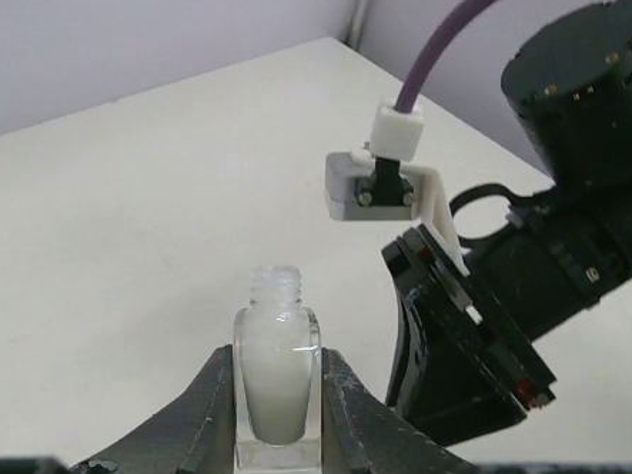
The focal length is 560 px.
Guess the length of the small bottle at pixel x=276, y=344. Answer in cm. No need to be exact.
approximately 4 centimeters

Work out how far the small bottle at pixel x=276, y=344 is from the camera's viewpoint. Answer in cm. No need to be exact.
approximately 12 centimeters

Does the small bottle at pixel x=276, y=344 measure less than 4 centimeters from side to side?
yes

